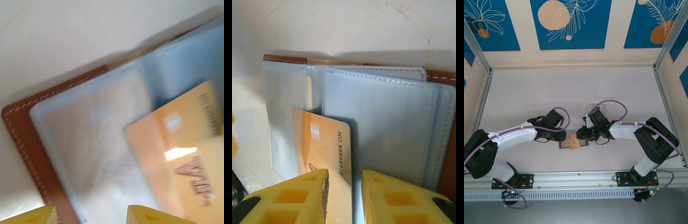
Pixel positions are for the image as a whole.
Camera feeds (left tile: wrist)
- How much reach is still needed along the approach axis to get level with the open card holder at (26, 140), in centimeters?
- Approximately 3.7 cm.
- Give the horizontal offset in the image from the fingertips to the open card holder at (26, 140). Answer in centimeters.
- 3.2 cm left.
